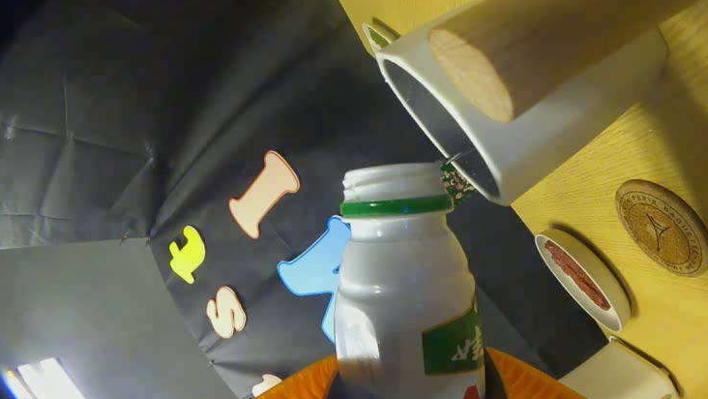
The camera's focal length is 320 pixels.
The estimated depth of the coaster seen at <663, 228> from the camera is 4.7 inches.
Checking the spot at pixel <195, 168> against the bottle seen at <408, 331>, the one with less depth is the bottle seen at <408, 331>.
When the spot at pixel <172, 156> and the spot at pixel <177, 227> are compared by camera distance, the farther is the spot at pixel <177, 227>.
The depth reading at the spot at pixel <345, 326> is 3.9 inches.
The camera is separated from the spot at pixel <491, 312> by 26.8 inches.
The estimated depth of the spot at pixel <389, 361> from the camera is 3.4 inches.
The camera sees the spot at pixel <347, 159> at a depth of 34.6 inches.
